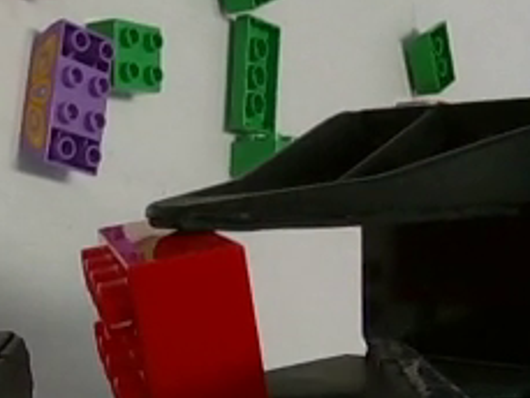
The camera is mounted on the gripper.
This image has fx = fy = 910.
Question: In the robot's view, is the purple lego near (x=68, y=61) wider than 2 cm? True or false?
Answer: True

Question: Should the purple lego near (x=68, y=61) be slid right or left to be centred horizontally, assuming the camera doesn't move?
Answer: right

